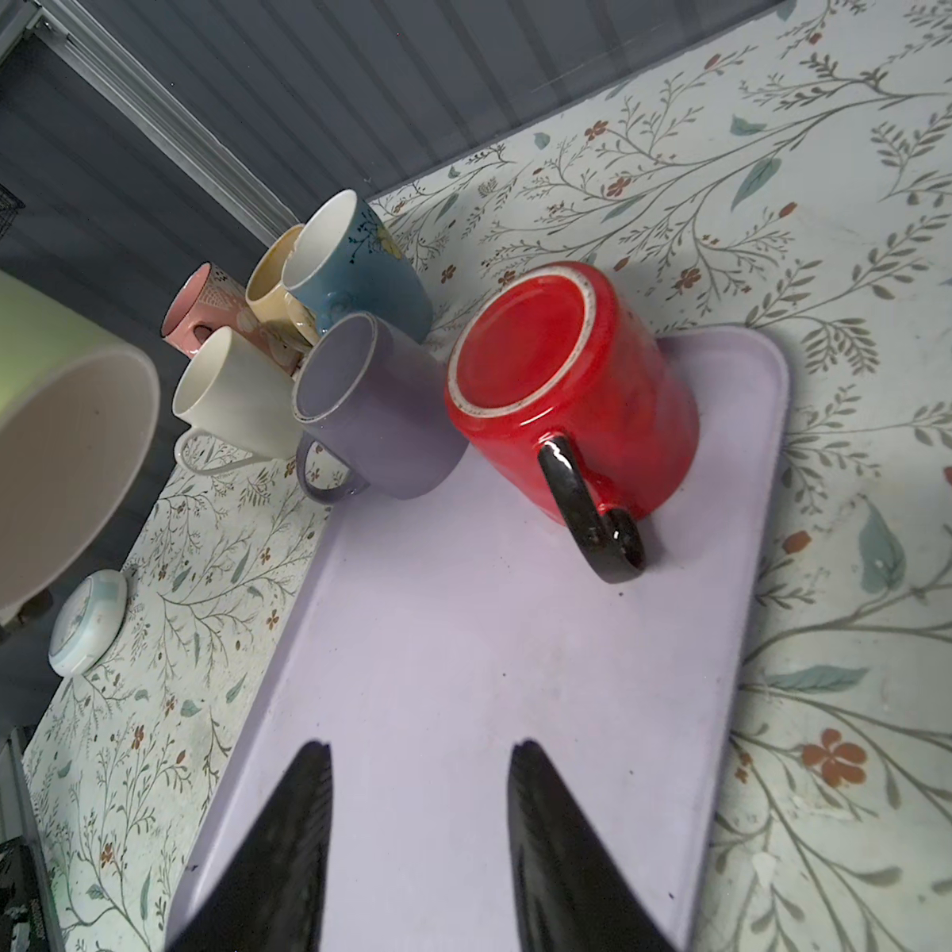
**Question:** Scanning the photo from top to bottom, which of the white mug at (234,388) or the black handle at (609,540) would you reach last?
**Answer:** the black handle

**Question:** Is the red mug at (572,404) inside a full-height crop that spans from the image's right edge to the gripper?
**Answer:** yes

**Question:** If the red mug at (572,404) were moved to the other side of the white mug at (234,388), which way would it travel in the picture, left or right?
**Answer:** left

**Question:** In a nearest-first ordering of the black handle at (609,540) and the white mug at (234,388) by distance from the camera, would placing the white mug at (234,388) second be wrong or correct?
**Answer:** correct

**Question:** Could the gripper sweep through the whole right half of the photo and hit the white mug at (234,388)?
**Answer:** no

